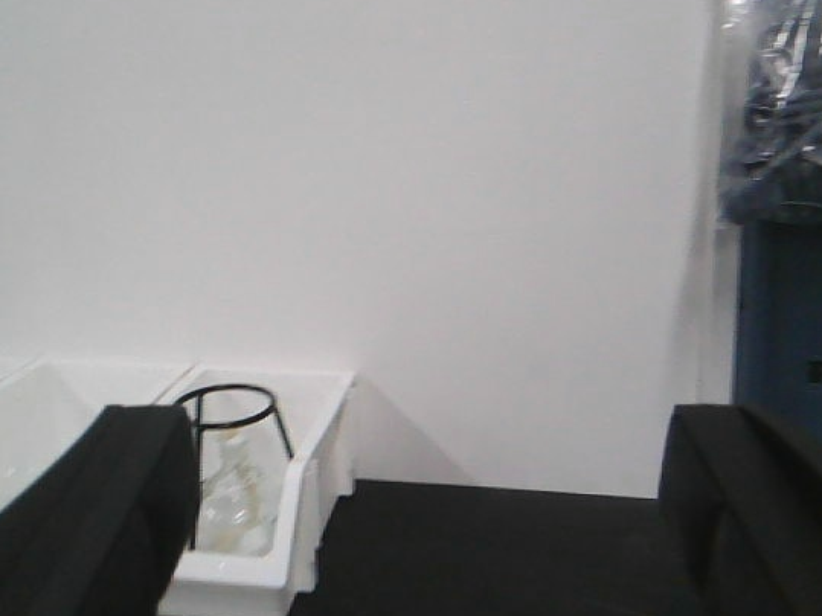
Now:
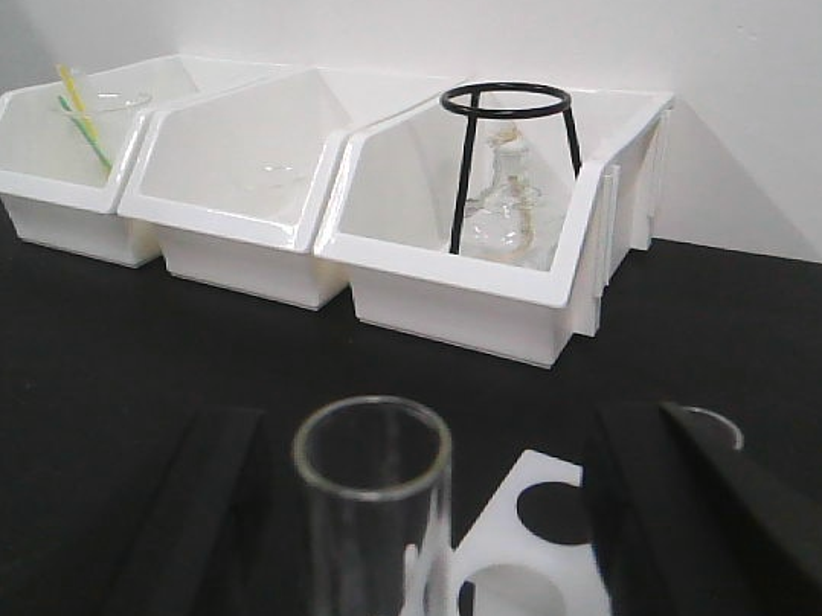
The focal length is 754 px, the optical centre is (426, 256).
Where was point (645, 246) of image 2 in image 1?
[351, 491]
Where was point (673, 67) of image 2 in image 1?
[353, 352]
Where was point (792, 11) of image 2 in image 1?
[425, 314]
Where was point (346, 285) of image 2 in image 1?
hidden
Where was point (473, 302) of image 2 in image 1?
[212, 588]
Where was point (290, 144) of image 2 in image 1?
[28, 441]
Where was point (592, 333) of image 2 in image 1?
[312, 588]
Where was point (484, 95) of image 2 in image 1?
[207, 397]
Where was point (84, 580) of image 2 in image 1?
on the gripper
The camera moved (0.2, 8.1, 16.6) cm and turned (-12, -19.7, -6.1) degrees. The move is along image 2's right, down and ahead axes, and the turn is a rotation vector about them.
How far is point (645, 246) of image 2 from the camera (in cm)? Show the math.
Same point in image 1: (351, 491)
Lens distortion: small
Without the rotation = (351, 491) rotated by (12, 19.7, 6.1) degrees = (596, 333)
Parallax in y = 333 - 246 = 87 px
Pixels from centre = 333 - 256 = 77 px
Depth = (focal length * move down - pixels from centre * move ahead) / parallax = (754 * 8.1 - 77 * 16.6) / 87 = (6107.4 - 1278.2) / 87 = 4829.2 / 87 = 55.5 cm
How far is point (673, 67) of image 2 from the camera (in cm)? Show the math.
Same point in image 1: (353, 352)
Lens distortion: small
Without the rotation = (353, 352) rotated by (12, 19.7, 6.1) degrees = (615, 198)
Parallax in y = 198 - 67 = 131 px
Pixels from centre = 198 - 256 = -58 px
Depth = (focal length * move down - pixels from centre * move ahead) / parallax = (754 * 8.1 - (-58) * 16.6) / 131 = (6107.4 - (-962.8)) / 131 = 7070.2 / 131 = 54.0 cm
